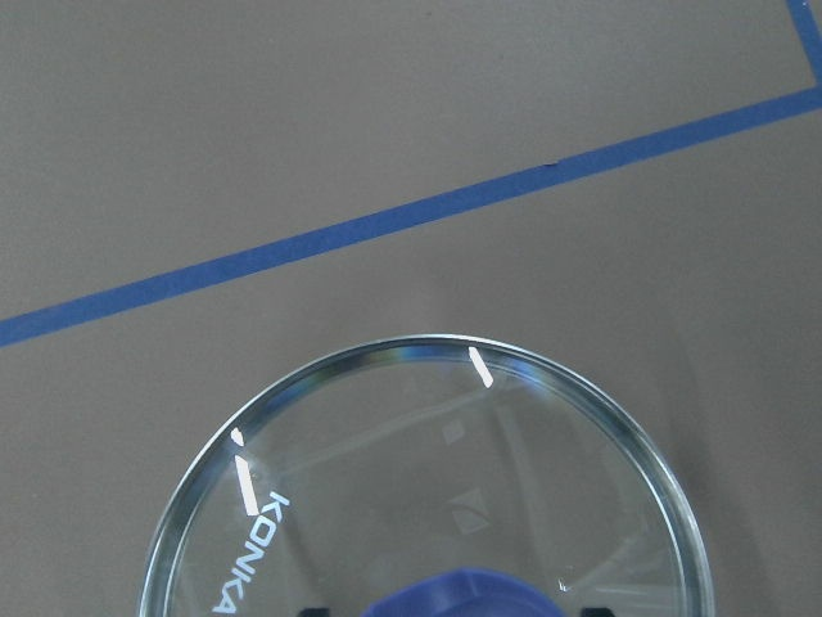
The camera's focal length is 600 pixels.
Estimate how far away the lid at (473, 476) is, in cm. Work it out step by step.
Actual size ≈ 16.9 cm
Endpoints: (185, 476), (672, 476)
Size in the image = 672 - 185 = 487 px
Depth = focal length · actual size / size in the image = 600 · 16.9 / 487 = 20.8 cm
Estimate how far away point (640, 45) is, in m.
0.260
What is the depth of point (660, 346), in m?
0.246
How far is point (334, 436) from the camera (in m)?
0.224
